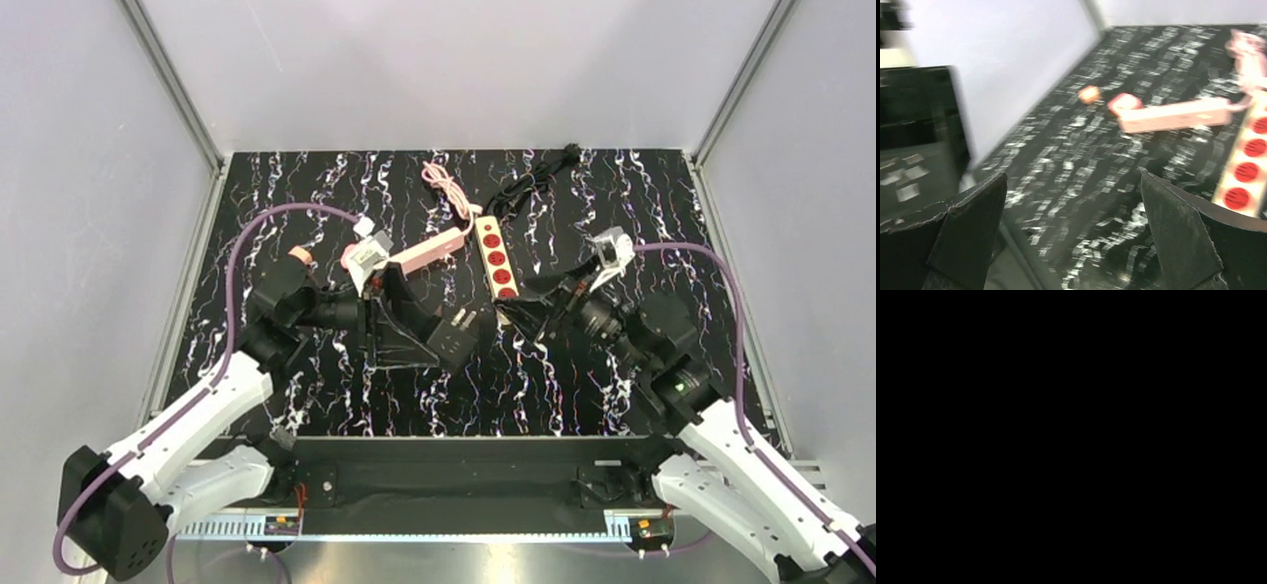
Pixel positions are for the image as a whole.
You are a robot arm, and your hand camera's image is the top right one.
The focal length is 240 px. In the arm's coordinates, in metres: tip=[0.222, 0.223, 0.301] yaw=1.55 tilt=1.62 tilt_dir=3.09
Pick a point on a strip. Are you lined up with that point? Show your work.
Strip: pixel (1245, 169)
Where the gripper would land if lowered vertically: (1171, 284)
Error right in the picture ≈ 0.151 m
Error up in the picture ≈ 0.125 m
Picture right, in the arm's axes = (cos(yaw), sin(yaw)) = (cos(1.55), sin(1.55)) = (0.021, 1.000)
Picture up, in the arm's axes = (-sin(yaw), cos(yaw)) = (-1.000, 0.021)
Move = error right · picture right + error up · picture up = 0.151 · (0.021, 1.000) + 0.125 · (-1.000, 0.021) = (-0.122, 0.154) m
New position = tip + move = (0.222, 0.223) + (-0.122, 0.154) = (0.100, 0.377) m
Length of the move = √((-0.122)² + 0.154²) = 0.196 m
Lined up (within 0.02 m)? 0.196 ≥ 0.02, so no
